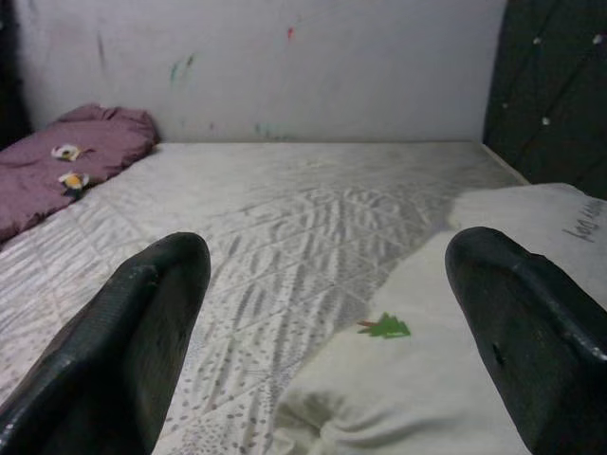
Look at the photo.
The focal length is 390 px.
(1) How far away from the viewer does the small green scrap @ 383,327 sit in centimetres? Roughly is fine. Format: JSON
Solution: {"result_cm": 37}
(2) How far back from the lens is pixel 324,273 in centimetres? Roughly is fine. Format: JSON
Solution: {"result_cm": 68}
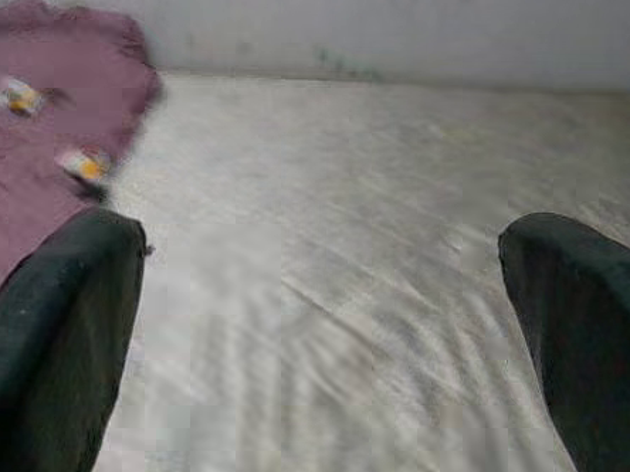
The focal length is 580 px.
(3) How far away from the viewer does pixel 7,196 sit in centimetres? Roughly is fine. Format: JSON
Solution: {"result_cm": 78}
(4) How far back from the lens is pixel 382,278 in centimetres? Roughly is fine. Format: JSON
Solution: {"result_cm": 74}
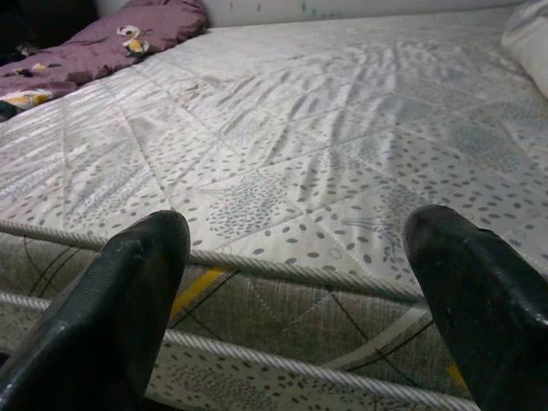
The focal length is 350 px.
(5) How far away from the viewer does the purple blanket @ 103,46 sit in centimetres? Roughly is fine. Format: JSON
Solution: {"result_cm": 114}
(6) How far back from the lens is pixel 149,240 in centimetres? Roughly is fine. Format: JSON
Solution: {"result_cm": 8}
